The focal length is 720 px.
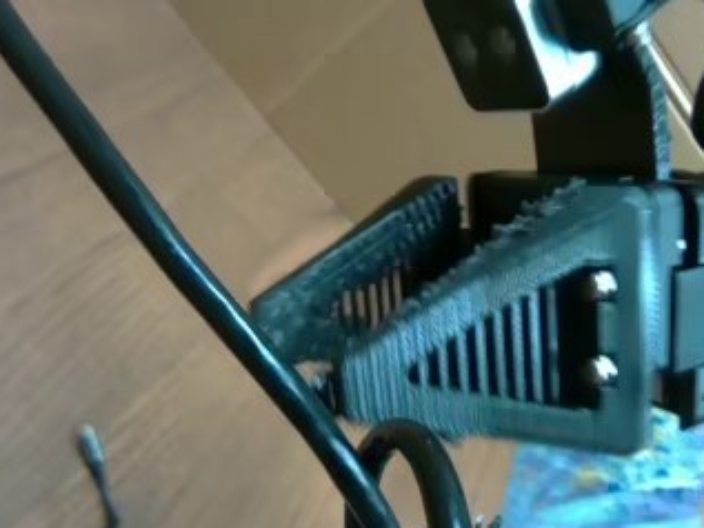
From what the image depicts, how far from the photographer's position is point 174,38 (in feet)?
3.014

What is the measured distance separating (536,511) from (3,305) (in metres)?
0.867

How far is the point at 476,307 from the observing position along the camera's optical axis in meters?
0.159

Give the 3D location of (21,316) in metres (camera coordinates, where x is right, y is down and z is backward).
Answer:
(-0.246, 0.041, -0.588)

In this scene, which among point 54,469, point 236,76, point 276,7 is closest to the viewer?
point 54,469

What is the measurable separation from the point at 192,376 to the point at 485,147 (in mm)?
442

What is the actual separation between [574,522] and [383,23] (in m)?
0.812

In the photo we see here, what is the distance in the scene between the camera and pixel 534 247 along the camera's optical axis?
159 millimetres

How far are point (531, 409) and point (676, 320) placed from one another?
0.043 m

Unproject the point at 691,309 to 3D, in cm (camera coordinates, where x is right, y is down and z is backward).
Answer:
(8.4, 1.1, -16.8)

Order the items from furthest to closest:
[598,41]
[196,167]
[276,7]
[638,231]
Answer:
[276,7] → [196,167] → [598,41] → [638,231]

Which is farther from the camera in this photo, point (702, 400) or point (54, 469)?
point (54, 469)

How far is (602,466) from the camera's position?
3.441ft

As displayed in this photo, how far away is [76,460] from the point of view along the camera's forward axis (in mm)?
555

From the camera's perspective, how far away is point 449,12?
20.5cm

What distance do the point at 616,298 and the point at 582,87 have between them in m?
0.066

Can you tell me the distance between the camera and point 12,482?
51.8cm

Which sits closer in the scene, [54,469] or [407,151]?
[54,469]

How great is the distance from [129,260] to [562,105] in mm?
549

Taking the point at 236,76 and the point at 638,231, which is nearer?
the point at 638,231

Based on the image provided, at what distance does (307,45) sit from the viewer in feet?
2.984

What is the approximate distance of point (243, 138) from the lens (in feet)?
3.000

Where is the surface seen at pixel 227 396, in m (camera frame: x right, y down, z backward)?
(-0.112, 0.123, -0.687)
